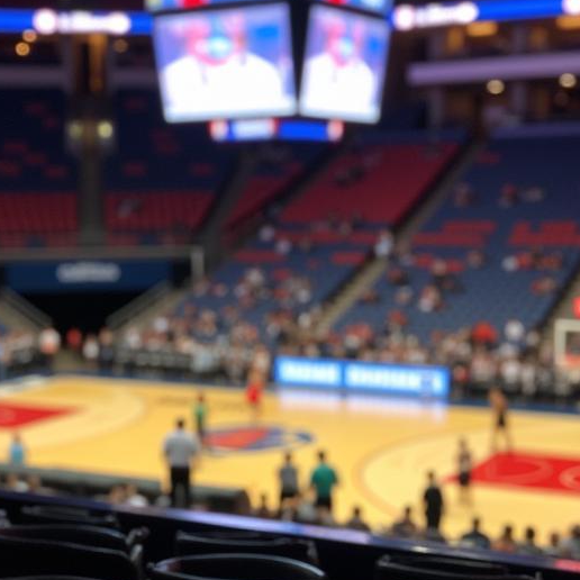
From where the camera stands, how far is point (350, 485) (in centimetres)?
1980

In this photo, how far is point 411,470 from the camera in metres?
20.9

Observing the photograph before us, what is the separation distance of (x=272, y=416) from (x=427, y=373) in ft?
15.3

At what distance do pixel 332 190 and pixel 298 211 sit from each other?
154 cm

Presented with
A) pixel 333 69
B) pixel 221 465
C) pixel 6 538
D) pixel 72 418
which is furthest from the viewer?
pixel 72 418

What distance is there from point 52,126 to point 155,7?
2783 cm

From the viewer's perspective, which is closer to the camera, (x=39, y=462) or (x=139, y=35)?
(x=39, y=462)

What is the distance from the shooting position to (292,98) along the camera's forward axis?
15.6 m

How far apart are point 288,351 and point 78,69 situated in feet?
57.6

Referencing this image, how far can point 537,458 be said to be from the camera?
22025mm

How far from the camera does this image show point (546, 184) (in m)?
37.2

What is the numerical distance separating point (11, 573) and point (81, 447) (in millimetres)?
18603

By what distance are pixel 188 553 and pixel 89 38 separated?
40.5 metres

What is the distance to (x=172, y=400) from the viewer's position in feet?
96.3

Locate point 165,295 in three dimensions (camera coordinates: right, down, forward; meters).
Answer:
(-4.09, 0.18, 38.17)

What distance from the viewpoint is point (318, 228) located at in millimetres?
38472

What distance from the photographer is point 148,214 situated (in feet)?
135

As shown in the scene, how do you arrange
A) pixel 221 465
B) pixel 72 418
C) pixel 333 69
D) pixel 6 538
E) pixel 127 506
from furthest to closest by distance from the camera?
pixel 72 418, pixel 221 465, pixel 333 69, pixel 127 506, pixel 6 538

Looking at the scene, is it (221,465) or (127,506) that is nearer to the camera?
(127,506)

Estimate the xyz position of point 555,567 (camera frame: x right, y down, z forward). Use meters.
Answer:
(1.37, 1.42, 5.88)

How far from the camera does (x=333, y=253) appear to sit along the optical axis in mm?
36749

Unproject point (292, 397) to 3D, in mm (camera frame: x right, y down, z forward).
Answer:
(72, 2749, 29489)

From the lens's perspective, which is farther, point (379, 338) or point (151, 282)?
point (151, 282)
